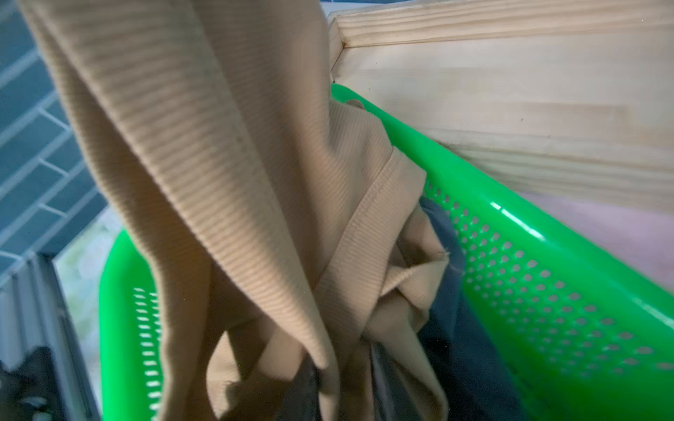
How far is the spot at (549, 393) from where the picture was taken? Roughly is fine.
Around 16 centimeters.
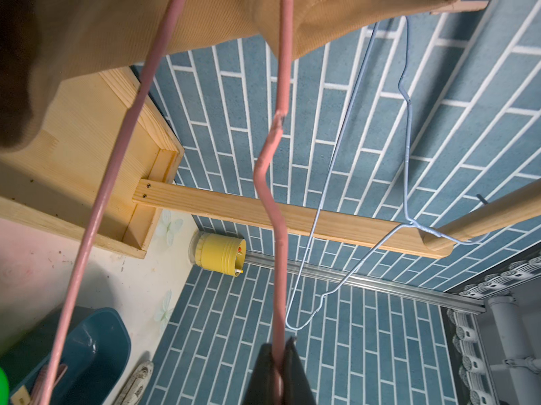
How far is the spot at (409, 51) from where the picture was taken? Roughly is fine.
Around 29 centimeters.
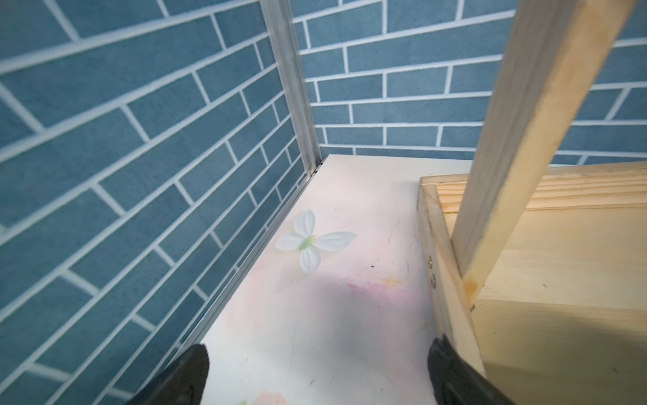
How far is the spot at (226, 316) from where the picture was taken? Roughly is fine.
Around 27 centimeters.
